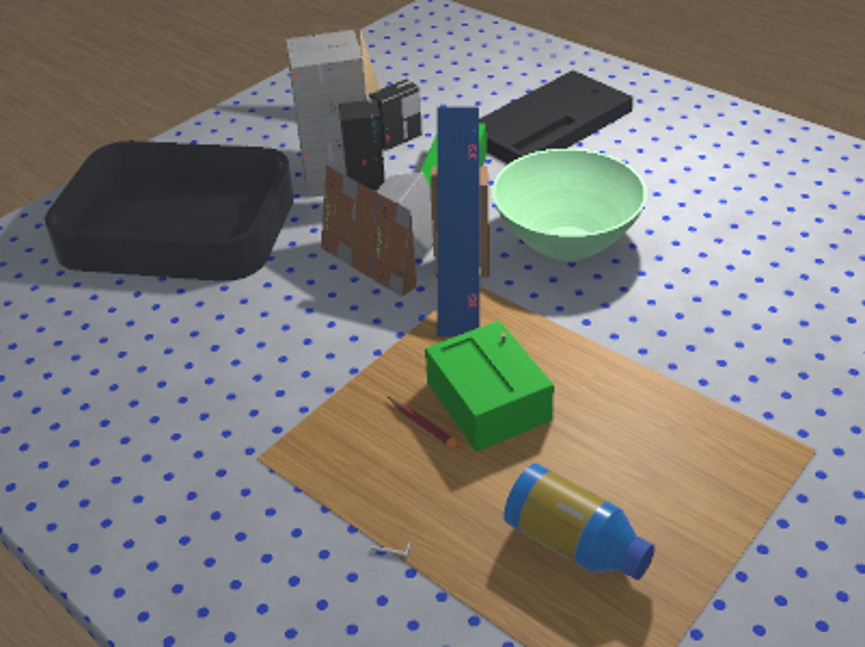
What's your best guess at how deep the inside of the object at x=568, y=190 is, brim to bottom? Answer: 0.072 meters
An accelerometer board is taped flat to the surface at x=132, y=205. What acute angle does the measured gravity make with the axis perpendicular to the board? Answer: 0°
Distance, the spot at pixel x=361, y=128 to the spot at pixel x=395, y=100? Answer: 0.166 meters
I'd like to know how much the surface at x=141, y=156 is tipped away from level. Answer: 88°
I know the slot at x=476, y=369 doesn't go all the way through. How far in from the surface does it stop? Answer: 0.004 meters
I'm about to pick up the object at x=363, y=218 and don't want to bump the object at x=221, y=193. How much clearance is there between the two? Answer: 0.055 meters
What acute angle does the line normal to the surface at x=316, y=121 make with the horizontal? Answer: 0°
